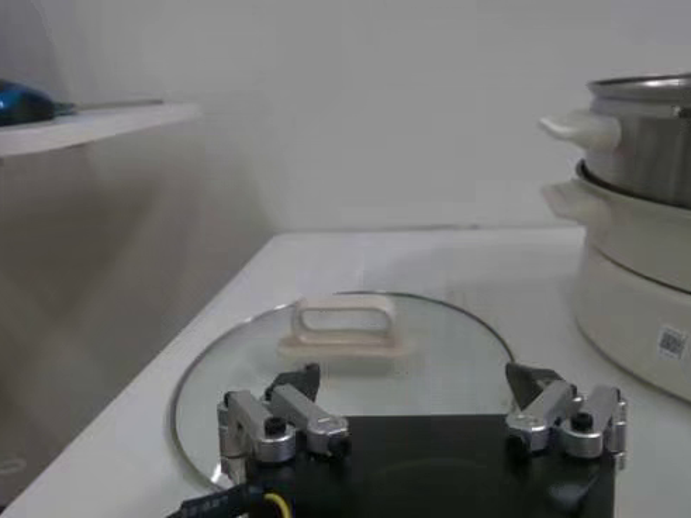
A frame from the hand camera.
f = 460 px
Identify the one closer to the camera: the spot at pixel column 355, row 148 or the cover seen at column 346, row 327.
The cover seen at column 346, row 327.
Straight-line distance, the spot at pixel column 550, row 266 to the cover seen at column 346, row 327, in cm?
30.5 centimeters.
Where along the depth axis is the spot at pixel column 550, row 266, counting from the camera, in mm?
549 millimeters.
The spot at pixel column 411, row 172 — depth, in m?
0.690 meters.
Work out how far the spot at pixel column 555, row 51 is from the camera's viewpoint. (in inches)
23.5 inches.
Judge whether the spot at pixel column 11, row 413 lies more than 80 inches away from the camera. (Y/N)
N.
